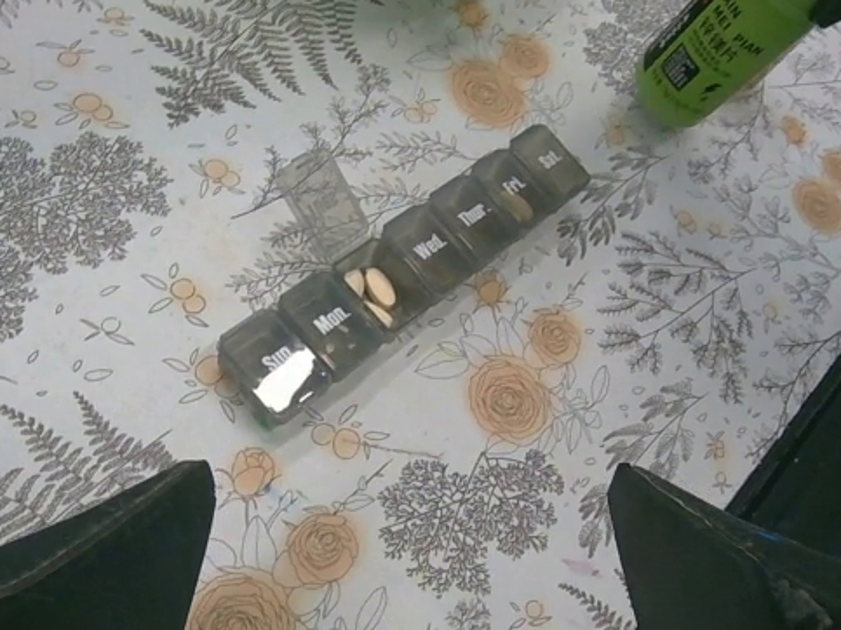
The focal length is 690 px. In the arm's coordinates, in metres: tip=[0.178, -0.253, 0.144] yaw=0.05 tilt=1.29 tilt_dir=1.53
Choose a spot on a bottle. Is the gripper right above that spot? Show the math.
Bottle: at (747, 20)
Going straight down, the gripper lands at: (309, 566)
Error right in the image ~ 0.171 m
Error up in the image ~ 0.247 m
Image right, in the arm's axes = (cos(yaw), sin(yaw)) = (cos(0.05), sin(0.05)) = (0.999, 0.050)
Image up, in the arm's axes = (-sin(yaw), cos(yaw)) = (-0.050, 0.999)
Move = error right * image right + error up * image up = 0.171 * (0.999, 0.050) + 0.247 * (-0.050, 0.999) = (0.158, 0.255) m
New position = tip + move = (0.178, -0.253) + (0.158, 0.255) = (0.336, 0.002) m
Distance to move = sqrt(0.158**2 + 0.255**2) = 0.300 m
Lined up (within 0.02 m)? 0.300 >= 0.02, so no
